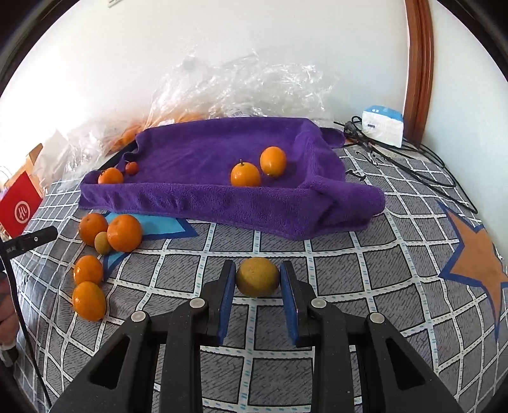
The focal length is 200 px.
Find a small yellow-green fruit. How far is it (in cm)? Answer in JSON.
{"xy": [258, 277], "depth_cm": 10.8}
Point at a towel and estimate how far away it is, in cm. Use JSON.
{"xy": [186, 162], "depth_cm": 26.8}
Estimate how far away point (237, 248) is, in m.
0.160
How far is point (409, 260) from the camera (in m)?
0.120
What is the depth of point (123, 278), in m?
0.141
